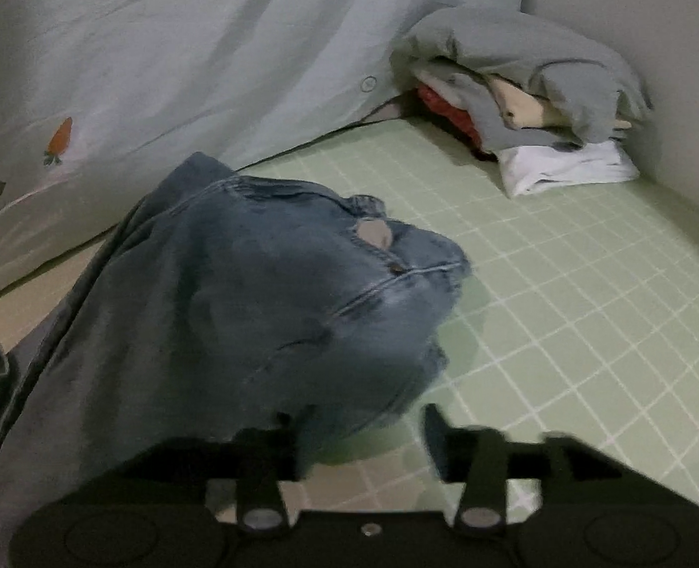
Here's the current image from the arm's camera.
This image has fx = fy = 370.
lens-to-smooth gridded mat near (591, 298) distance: 0.27 metres
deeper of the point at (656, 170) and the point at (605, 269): The point at (656, 170)
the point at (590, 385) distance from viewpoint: 0.22 metres
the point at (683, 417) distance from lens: 0.18 metres
